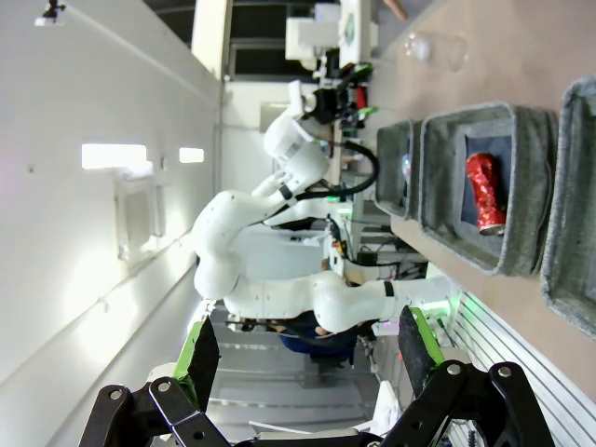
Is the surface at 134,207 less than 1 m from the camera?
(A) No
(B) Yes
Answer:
A
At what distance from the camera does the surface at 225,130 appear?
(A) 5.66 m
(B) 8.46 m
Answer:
A
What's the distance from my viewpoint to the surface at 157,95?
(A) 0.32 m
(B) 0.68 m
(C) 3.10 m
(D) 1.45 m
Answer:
C
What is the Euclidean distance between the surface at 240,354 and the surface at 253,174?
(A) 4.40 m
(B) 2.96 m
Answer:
B
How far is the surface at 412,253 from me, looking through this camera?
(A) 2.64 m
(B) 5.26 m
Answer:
A
